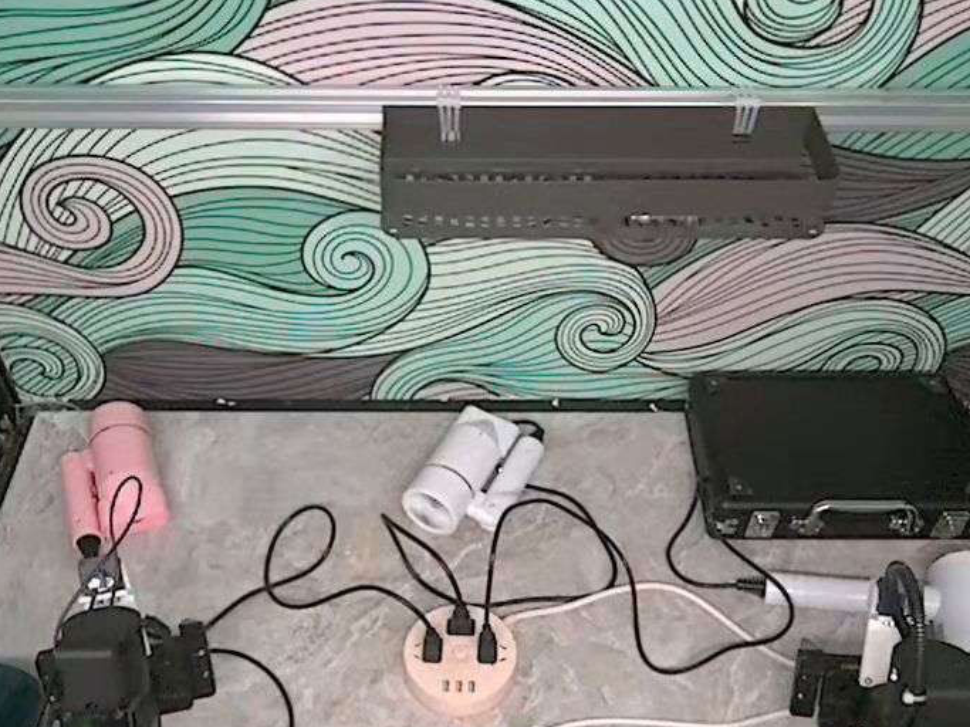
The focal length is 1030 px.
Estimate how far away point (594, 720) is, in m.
0.966
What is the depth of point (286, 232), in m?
1.104
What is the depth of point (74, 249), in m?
1.111
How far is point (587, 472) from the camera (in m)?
1.192
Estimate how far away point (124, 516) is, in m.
1.097
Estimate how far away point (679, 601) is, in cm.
105.5
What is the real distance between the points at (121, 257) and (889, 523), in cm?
86.8
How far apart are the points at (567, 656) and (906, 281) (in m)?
0.576
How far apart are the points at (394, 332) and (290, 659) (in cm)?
40.6
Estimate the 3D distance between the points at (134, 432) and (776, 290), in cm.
73.6
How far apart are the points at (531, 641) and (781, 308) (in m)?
0.493
